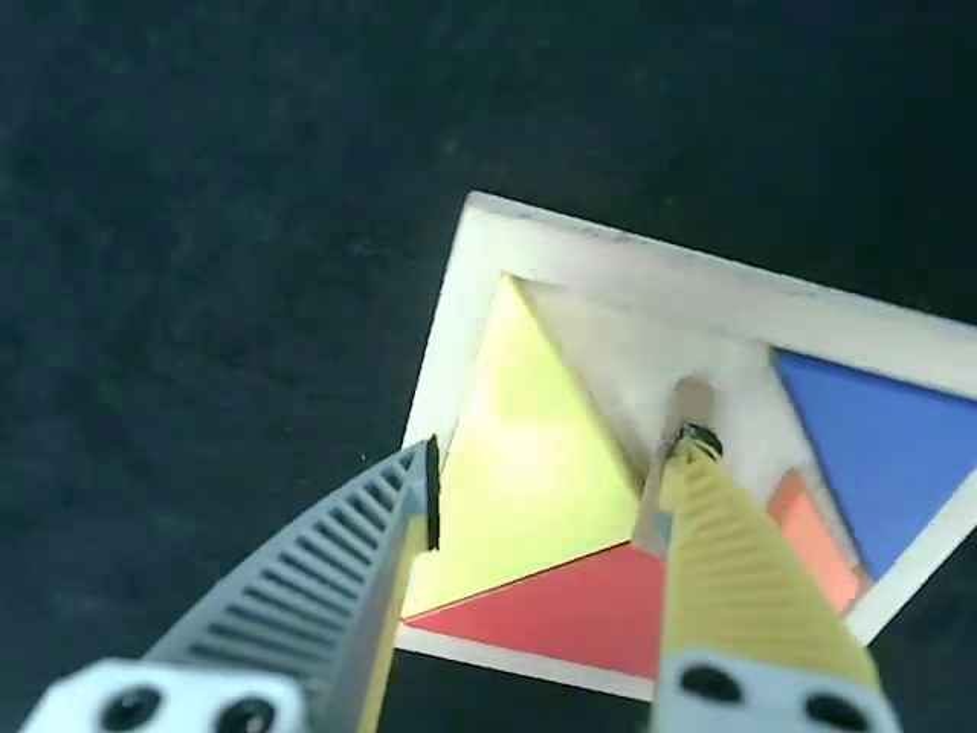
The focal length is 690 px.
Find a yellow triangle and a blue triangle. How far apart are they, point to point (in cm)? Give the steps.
Yellow triangle: pixel (538, 487), depth: about 14.7 cm
Blue triangle: pixel (893, 443), depth: about 13.3 cm
Offset in the image plane: about 6.8 cm
Depth offset = 14.7 - 13.3 = 1.4 cm
Distance = sqrt(offset in the image plane^2 + depth offset^2) = sqrt(6.8^2 + 1.4^2) = 6.9 cm
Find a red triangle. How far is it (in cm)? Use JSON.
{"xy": [591, 610], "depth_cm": 16.7}
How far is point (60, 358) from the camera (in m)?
0.15
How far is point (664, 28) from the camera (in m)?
0.10
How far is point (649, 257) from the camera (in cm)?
11.9
